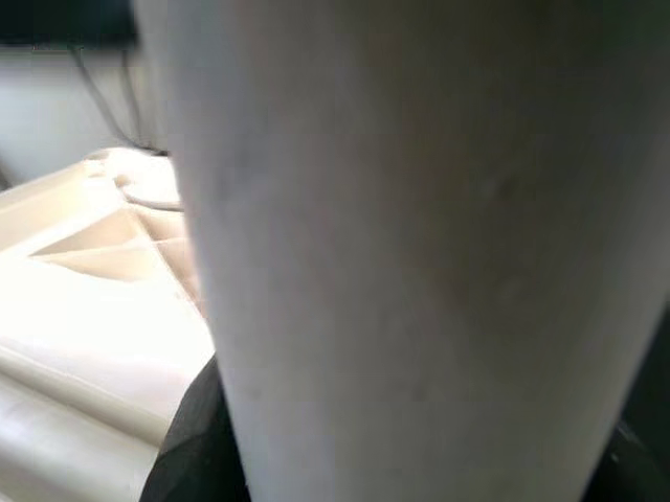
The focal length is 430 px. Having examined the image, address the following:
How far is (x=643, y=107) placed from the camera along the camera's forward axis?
39 millimetres

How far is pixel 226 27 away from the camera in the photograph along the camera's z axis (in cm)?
3.4

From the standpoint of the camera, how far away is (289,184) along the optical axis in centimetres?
4.4

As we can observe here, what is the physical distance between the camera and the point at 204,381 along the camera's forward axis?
0.223ft

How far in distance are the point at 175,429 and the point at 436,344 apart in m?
0.041

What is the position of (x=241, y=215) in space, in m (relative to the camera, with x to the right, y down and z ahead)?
(-0.011, -0.004, 0.048)

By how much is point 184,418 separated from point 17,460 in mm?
143

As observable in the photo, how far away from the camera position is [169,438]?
0.062m

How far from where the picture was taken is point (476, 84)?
3.7 cm

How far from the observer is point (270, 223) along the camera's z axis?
0.047m

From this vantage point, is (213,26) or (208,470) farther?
(208,470)

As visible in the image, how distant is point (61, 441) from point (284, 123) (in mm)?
180

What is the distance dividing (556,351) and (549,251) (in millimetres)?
14

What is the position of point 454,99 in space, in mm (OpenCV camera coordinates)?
(10, -13, 38)

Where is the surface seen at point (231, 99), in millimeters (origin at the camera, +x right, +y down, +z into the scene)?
(-10, -14, 39)

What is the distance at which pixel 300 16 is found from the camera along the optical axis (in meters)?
0.038

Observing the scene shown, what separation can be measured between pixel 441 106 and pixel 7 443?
0.202m

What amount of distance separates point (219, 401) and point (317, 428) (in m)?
0.017

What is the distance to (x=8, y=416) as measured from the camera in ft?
0.562
